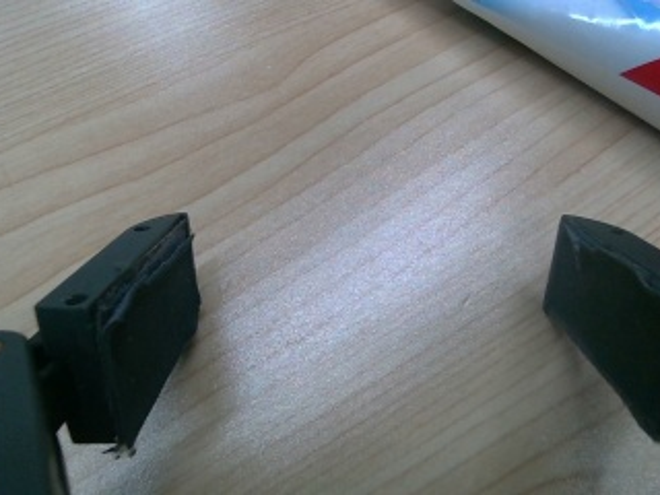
Question: How far back from the lens is the spot at pixel (199,207) (cm)?
Answer: 11.6 centimetres.

Question: Find the difference in distance from the camera, the spot at pixel (104,242) versus the spot at pixel (174,248). [cm]
Answer: 2.7 centimetres.

Question: Please report the distance between the lens and the spot at pixel (417,240). [cm]
Answer: 11.1 centimetres.

Question: At what distance from the camera does the spot at pixel (256,124) appear (cm)?
Answer: 12.6 centimetres.

Question: Guess how far the spot at pixel (219,126) is from the lens. [cm]
Answer: 12.6 centimetres.

Question: Please report the distance between the lens and the spot at pixel (279,128). [cm]
Answer: 12.6 centimetres.

